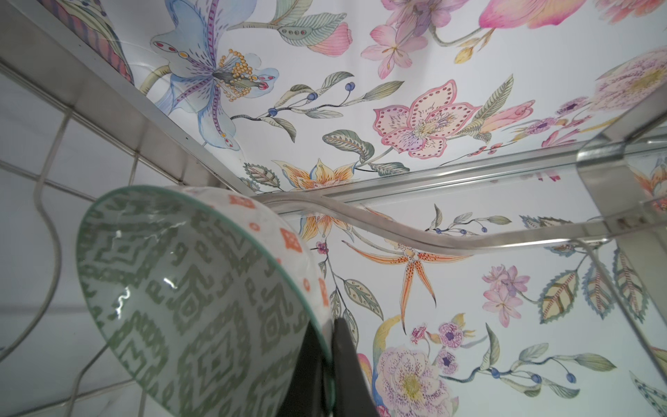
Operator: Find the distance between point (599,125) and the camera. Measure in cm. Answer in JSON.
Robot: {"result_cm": 40.6}
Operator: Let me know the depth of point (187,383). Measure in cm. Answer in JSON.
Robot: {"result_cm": 11.5}
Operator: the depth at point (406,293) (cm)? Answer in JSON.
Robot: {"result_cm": 43.6}
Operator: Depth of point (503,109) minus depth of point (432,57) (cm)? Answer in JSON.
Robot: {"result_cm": 8.4}
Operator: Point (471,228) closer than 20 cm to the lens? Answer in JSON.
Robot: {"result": false}
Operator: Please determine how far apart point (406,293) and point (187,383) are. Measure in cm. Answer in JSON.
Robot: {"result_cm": 39.6}
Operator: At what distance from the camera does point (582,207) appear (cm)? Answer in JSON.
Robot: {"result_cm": 43.4}
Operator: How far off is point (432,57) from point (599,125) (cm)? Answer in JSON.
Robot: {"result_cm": 39.0}
